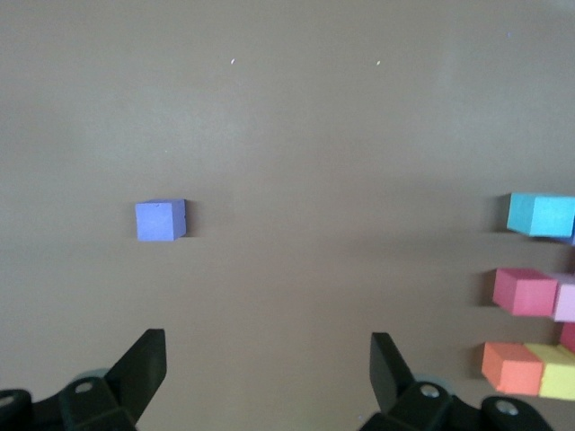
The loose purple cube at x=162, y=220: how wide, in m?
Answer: 0.078 m or so.
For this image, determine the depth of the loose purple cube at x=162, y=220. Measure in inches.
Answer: 21.3 in or so.
